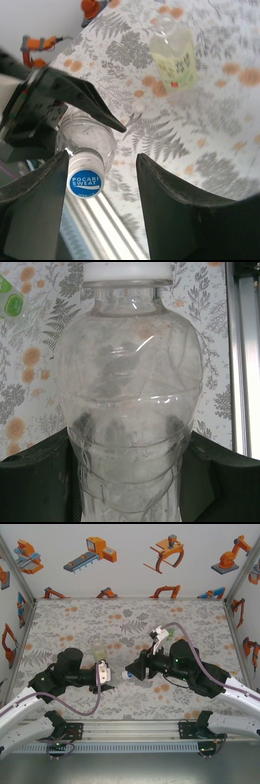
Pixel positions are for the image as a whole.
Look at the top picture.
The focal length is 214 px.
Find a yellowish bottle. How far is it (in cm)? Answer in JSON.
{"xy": [175, 60], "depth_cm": 31.6}
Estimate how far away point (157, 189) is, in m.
0.089
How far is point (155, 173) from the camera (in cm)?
10.3
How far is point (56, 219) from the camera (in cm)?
11.3
